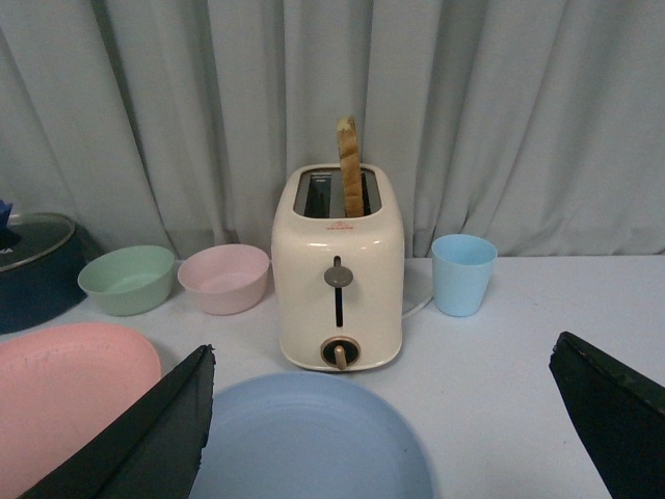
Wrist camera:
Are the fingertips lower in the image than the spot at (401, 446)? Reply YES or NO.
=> NO
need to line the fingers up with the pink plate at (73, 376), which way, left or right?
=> left
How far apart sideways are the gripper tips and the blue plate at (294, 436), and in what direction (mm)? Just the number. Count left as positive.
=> +42
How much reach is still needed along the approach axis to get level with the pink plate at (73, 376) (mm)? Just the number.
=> 230
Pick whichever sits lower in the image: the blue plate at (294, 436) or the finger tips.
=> the blue plate at (294, 436)
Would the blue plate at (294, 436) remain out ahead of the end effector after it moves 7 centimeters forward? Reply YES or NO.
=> YES
